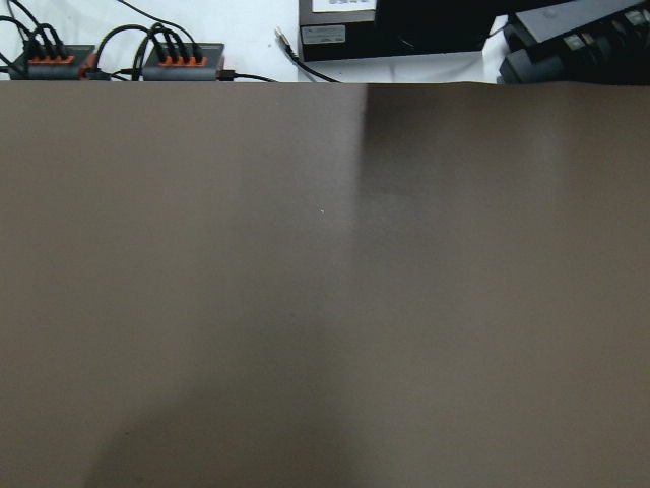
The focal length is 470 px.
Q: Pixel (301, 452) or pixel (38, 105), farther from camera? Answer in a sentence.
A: Between pixel (301, 452) and pixel (38, 105), the object deeper in the scene is pixel (38, 105).
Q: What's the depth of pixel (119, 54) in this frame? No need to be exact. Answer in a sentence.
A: In this image, the depth of pixel (119, 54) is roughly 621 mm.
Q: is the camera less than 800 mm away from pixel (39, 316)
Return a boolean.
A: True
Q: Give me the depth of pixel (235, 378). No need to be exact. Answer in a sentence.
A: The estimated depth of pixel (235, 378) from the camera is 412 mm.
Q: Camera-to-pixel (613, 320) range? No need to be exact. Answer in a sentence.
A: Pixel (613, 320) is at a depth of 408 mm.
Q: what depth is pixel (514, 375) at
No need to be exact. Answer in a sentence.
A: In this image, the depth of pixel (514, 375) is roughly 401 mm.
